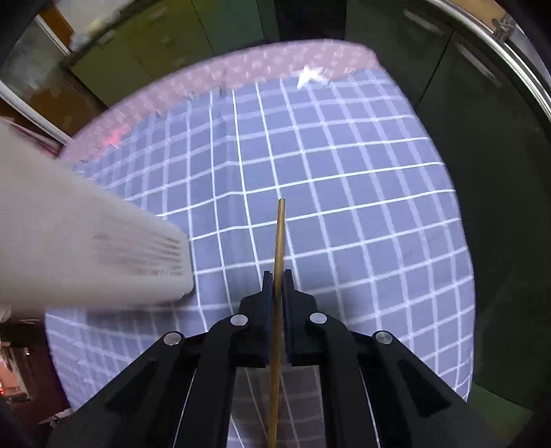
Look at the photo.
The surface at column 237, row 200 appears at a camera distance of 182 mm.
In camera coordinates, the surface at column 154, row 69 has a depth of 851 mm.
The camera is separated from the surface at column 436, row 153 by 168 mm.
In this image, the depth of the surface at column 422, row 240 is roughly 152 mm.
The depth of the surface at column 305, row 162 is 182 mm.
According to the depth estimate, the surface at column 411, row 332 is 137 mm from the camera.
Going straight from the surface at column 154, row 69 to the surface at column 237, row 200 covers 1330 mm.
